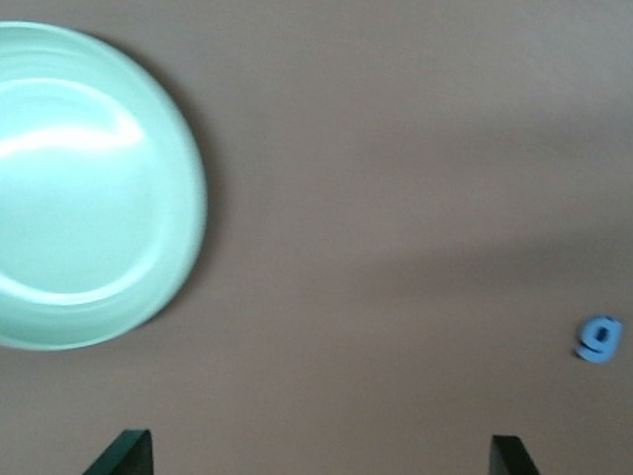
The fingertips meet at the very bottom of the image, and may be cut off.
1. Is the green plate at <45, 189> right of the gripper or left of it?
Left.
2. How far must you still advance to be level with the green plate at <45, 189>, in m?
0.206 m.
